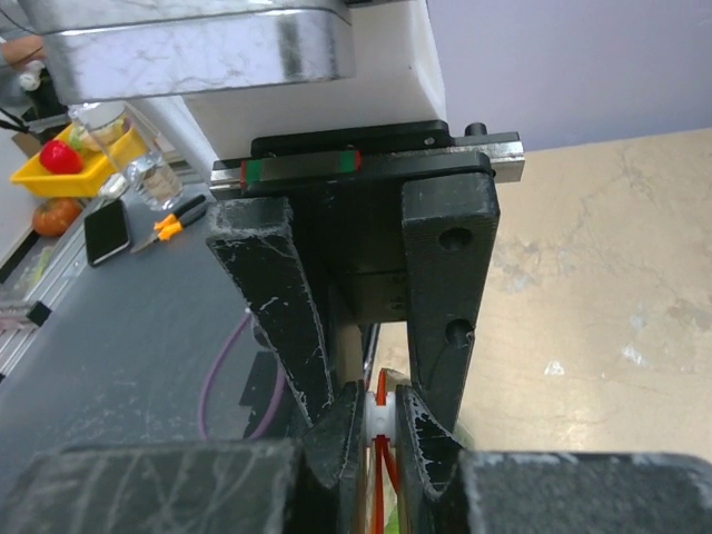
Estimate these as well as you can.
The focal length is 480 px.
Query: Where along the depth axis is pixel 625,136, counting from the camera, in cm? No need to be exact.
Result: around 62 centimeters
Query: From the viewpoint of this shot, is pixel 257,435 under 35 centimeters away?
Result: no
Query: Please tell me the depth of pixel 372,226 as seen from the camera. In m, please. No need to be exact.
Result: around 0.12 meters
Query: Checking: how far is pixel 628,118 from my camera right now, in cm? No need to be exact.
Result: around 61 centimeters
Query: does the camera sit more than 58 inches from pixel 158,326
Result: no
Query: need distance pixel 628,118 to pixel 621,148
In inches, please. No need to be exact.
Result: around 2 inches
